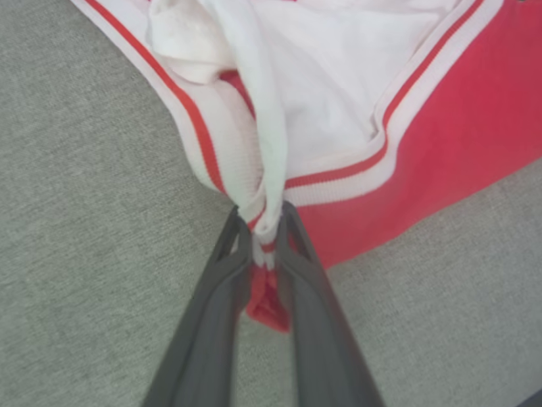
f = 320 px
<question>distance from the garment at column 448, row 94 to point column 375, row 104?</question>
<answer>1.4 inches</answer>
<question>Tell me the distance from the viewpoint to the garment at column 448, row 94.</question>
<answer>5.3 inches</answer>
<question>How far is point column 13, row 91 from where the picture was taken?</question>
<answer>5.3 inches</answer>
